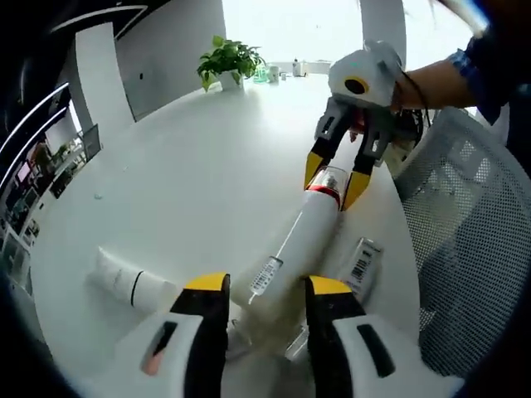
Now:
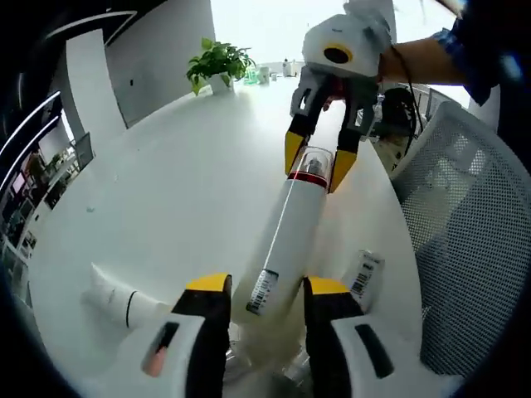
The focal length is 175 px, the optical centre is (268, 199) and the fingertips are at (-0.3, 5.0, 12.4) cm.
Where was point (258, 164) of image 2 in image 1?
[267, 164]
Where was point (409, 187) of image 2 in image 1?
[411, 187]
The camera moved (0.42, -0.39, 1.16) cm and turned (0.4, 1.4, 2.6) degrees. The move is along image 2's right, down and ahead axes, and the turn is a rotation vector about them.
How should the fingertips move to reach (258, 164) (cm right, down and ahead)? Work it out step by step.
Same point in image 1: (267, 164)
Lens distortion: small
Corrected for the turn = (267, 164) rotated by (-0.4, -1.4, -2.6) degrees = (261, 165)
Disparity in x = 261 - 258 = 3 px, too small to triangulate
Estimated depth ≈ 27.2 cm
Right of the camera = (x - centre x) · depth / focal length = (258 - 268) · 27.2 / 175 = -1.6 cm
Down from the camera = (y - centre y) · depth / focal length = (164 - 199) · 27.2 / 175 = -5.4 cm
Offset = (right, down, depth) - fingertips = (-1.6, -5.4, 27.2) - (-0.3, 5.0, 12.4) = (-1.3, -10.4, 14.8) cm
Would closing now pinch that exact spot? no
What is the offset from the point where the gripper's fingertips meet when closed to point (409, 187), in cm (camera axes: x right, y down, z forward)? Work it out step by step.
Same point in image 1: (411, 187)
Lens distortion: too large to triangulate
Estimated depth ≈ 18.1 cm
Right of the camera ≈ 19.2 cm
Down from the camera ≈ -1.5 cm
Offset = (right, down, depth) - fingertips = (19.2, -1.5, 18.1) - (-0.3, 5.0, 12.4) = (19.5, -6.5, 5.7) cm
Would closing now pinch that exact spot? no
